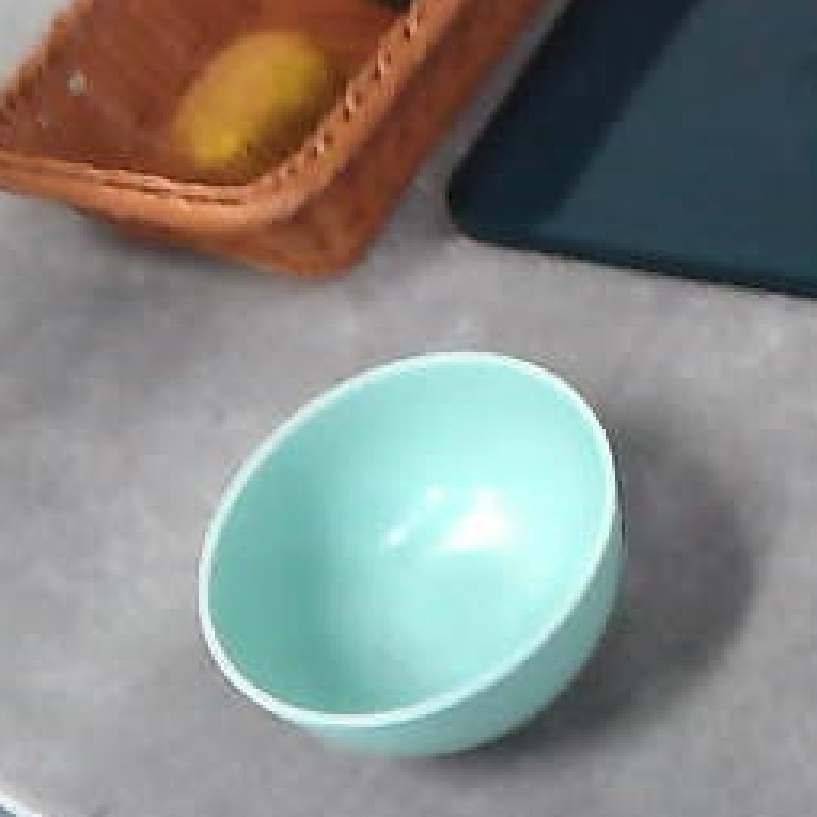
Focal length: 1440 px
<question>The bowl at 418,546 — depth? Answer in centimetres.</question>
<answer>approximately 43.8 cm</answer>
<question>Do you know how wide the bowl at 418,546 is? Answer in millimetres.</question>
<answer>approximately 115 mm</answer>
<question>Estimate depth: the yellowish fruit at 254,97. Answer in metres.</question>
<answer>approximately 0.530 m</answer>
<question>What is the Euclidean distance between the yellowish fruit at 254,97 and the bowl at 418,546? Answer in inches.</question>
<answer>approximately 7.8 in</answer>
